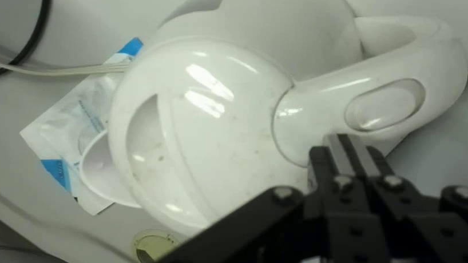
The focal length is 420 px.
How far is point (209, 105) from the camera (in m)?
0.184
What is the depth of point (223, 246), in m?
0.099
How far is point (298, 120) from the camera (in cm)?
17.8
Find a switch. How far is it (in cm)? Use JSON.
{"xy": [385, 105], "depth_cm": 17.8}
